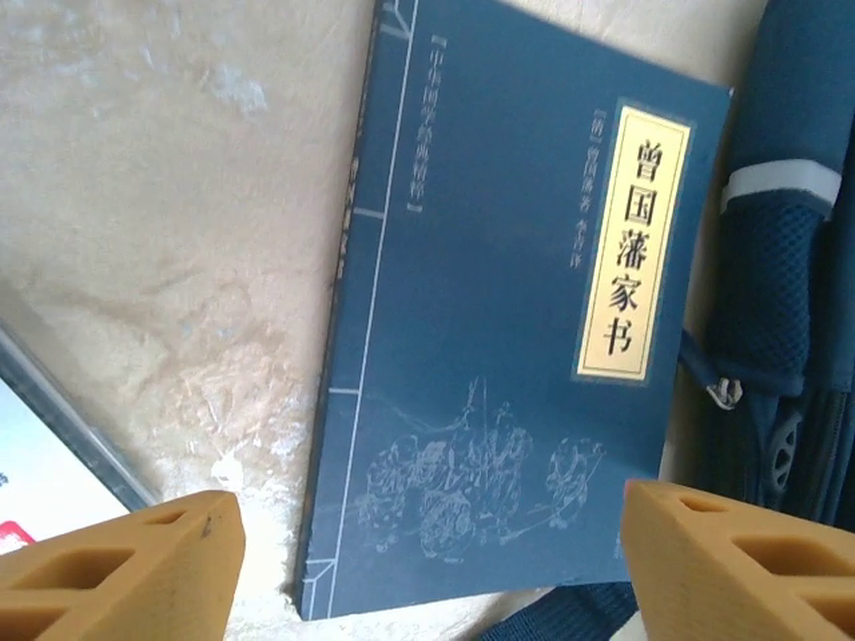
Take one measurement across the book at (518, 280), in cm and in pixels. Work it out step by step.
Actual size ≈ 18.8 cm
Endpoints: (471, 594), (556, 28)
Size in the image = √((556 - 471)² + (594 - 28)²) = 572 px
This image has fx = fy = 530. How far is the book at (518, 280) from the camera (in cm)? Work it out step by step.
Depth = focal length × actual size / size in the image = 530 × 18.8 / 572 = 17.4 cm
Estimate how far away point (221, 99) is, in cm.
12.8
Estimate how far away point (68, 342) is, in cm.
12.1
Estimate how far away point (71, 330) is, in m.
0.121
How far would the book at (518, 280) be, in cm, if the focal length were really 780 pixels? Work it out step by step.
Depth = focal length × actual size / size in the image = 780 × 18.8 / 572 = 25.6 cm
